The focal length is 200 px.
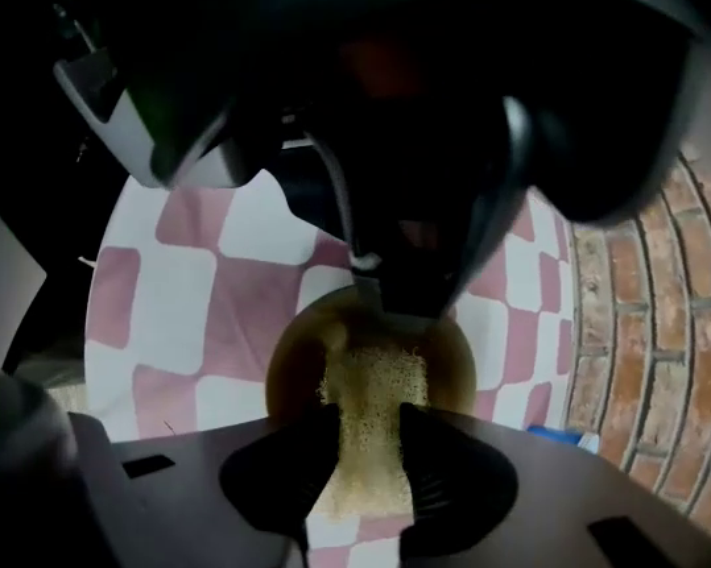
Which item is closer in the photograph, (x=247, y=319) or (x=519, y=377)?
(x=247, y=319)

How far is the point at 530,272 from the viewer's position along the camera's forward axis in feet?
0.67

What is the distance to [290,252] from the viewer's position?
15.1 centimetres

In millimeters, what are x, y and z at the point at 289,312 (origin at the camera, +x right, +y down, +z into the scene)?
(-48, 21, 142)

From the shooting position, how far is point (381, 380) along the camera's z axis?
10.5 centimetres

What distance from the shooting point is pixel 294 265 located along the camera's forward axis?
0.15 meters

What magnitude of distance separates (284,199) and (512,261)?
0.818ft

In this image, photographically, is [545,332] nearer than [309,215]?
No

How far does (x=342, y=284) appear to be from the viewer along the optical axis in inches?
6.03

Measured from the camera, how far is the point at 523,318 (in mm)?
187

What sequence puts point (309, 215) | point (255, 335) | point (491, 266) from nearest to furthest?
1. point (309, 215)
2. point (255, 335)
3. point (491, 266)

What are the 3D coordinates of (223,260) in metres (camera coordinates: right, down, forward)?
(-0.101, -0.020, 0.140)

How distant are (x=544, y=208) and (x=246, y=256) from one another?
41.3 centimetres

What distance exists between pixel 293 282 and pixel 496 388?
0.733ft

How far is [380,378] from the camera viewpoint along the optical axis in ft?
0.34

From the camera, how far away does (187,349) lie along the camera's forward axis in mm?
122

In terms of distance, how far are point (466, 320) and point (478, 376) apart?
0.188 feet

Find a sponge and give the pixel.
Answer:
(368, 396)
